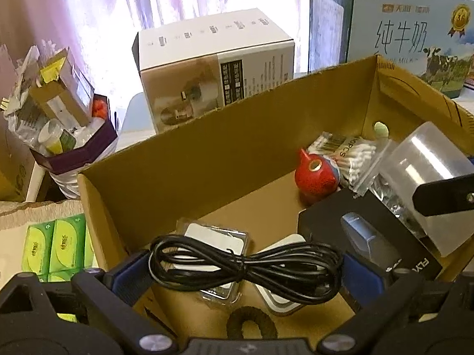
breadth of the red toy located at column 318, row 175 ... 4.3 centimetres
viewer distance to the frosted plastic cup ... 16.2 centimetres
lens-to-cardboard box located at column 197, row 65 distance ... 31.4 centimetres
